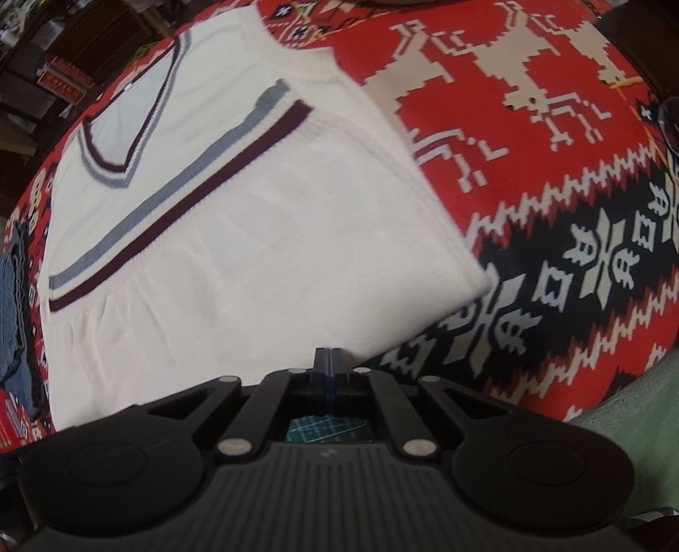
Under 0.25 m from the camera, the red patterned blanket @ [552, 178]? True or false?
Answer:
true
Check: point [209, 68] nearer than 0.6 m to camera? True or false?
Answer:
true
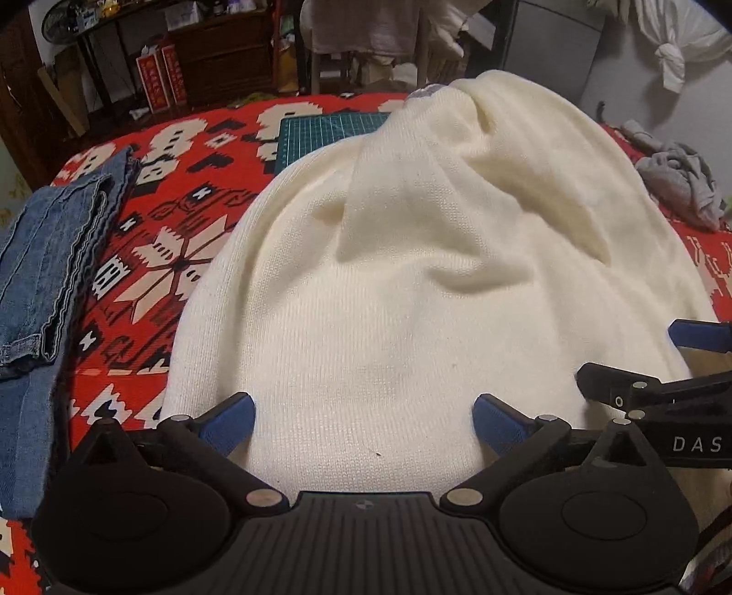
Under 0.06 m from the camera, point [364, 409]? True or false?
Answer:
false
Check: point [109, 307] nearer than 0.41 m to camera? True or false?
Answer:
true
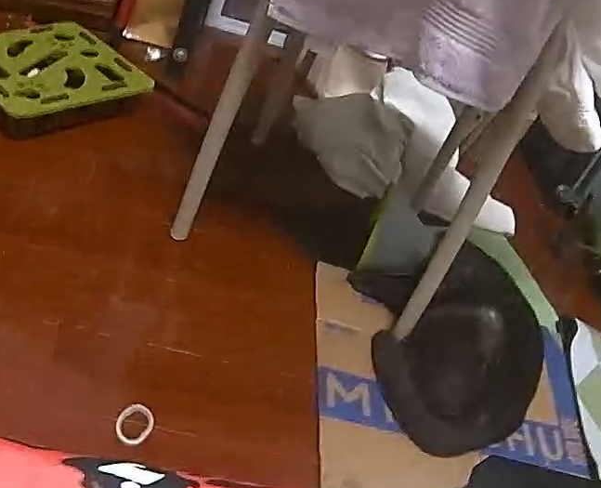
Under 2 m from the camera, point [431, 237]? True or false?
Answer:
true
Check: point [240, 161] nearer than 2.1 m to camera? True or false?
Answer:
true
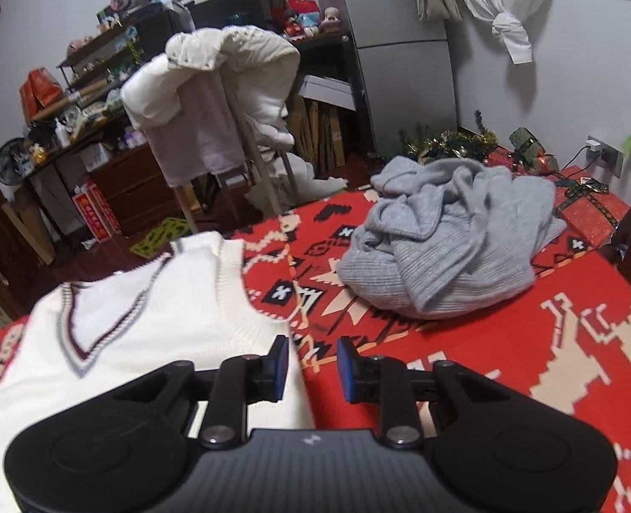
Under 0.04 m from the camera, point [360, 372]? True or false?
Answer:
false
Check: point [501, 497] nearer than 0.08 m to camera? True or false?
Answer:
true
